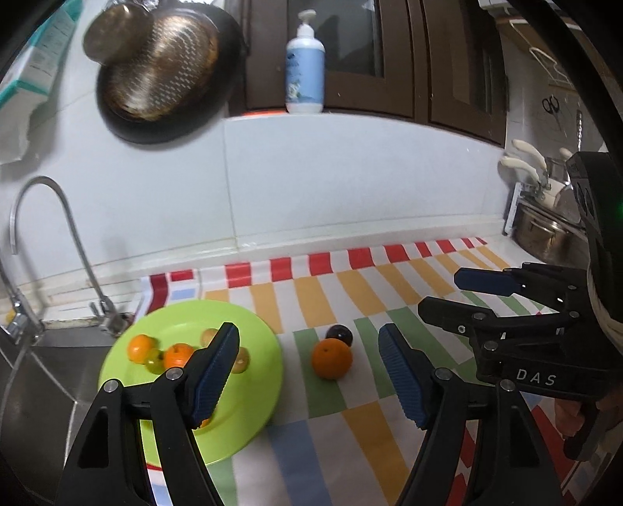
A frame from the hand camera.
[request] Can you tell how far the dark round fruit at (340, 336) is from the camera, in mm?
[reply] 247 mm
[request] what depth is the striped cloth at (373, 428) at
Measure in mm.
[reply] 173 mm
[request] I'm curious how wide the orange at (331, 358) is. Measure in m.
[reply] 0.039 m
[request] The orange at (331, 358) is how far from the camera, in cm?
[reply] 21.3 cm
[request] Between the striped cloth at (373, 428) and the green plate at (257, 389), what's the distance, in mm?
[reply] 114 mm
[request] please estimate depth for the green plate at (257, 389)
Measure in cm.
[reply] 20.0 cm
